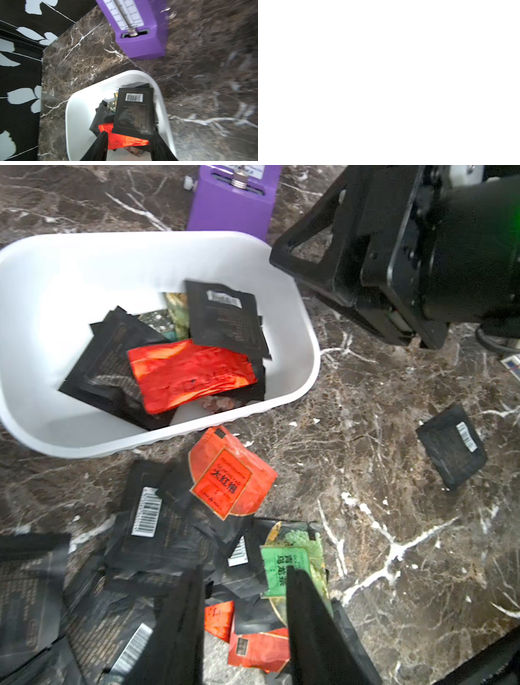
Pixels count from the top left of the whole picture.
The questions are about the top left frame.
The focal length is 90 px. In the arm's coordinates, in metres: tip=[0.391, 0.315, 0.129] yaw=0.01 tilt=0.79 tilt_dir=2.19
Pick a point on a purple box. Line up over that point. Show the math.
Purple box: pixel (139, 46)
Where the gripper would land: (148, 120)
Error right in the picture ≈ -0.009 m
Error up in the picture ≈ 0.124 m
Picture right, in the arm's axes = (cos(yaw), sin(yaw)) = (cos(0.01), sin(0.01)) = (1.000, 0.010)
Picture up, in the arm's axes = (-sin(yaw), cos(yaw)) = (-0.010, 1.000)
Move = error right * picture right + error up * picture up = -0.009 * (1.000, 0.010) + 0.124 * (-0.010, 1.000) = (-0.010, 0.124) m
New position = tip + move = (0.391, 0.315) + (-0.010, 0.124) = (0.381, 0.439) m
Length of the move = sqrt((-0.010)^2 + 0.124^2) = 0.124 m
Already lined up (within 0.02 m)? 0.124 >= 0.02, so no
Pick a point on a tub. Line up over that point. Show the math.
Tub: pixel (72, 118)
Where the gripper would land: (148, 120)
Error right in the picture ≈ -0.199 m
Error up in the picture ≈ -0.014 m (measured in the arm's xy plane; from this camera angle, the point appears above the landing spot)
Picture right, in the arm's axes = (cos(yaw), sin(yaw)) = (cos(0.01), sin(0.01)) = (1.000, 0.010)
Picture up, in the arm's axes = (-sin(yaw), cos(yaw)) = (-0.010, 1.000)
Move = error right * picture right + error up * picture up = -0.199 * (1.000, 0.010) + (-0.014) * (-0.010, 1.000) = (-0.199, -0.016) m
New position = tip + move = (0.391, 0.315) + (-0.199, -0.016) = (0.192, 0.299) m
Length of the move = sqrt((-0.199)^2 + (-0.016)^2) = 0.200 m
Already lined up (within 0.02 m)? 0.200 >= 0.02, so no
